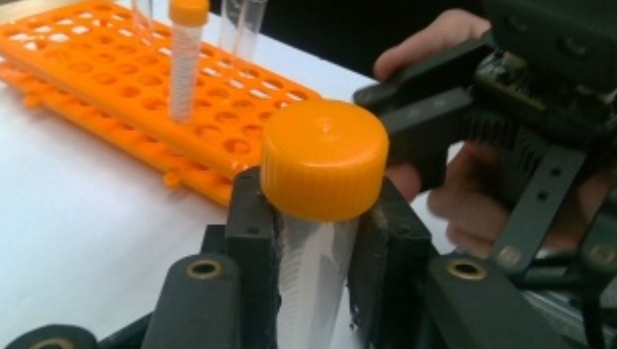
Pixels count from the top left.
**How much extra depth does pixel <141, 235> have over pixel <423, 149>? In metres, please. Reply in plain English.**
Approximately 0.095 metres.

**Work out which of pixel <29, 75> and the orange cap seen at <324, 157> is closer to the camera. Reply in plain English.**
The orange cap seen at <324, 157> sits closer.

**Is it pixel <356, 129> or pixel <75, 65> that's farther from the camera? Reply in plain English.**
Pixel <75, 65> sits farther back.

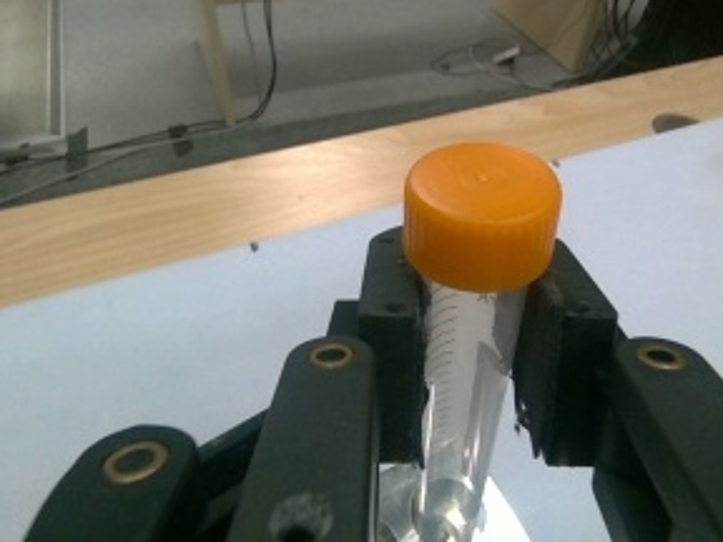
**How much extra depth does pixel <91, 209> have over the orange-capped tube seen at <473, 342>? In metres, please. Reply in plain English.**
Approximately 0.255 metres.

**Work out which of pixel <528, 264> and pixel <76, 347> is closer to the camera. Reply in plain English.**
Pixel <528, 264> sits closer.

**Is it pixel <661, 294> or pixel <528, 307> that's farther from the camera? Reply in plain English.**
Pixel <661, 294> sits farther back.

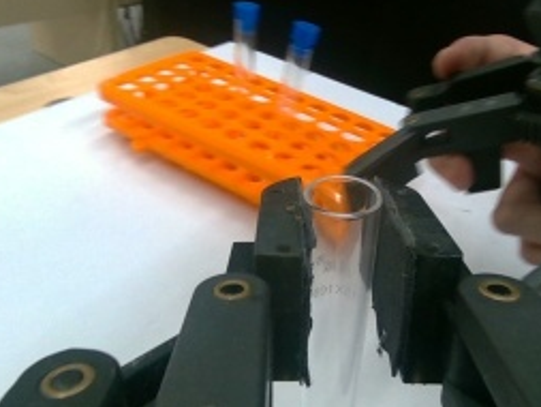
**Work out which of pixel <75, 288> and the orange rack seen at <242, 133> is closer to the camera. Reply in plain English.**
Pixel <75, 288> sits closer.

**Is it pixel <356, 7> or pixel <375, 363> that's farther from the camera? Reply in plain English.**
Pixel <356, 7> sits farther back.

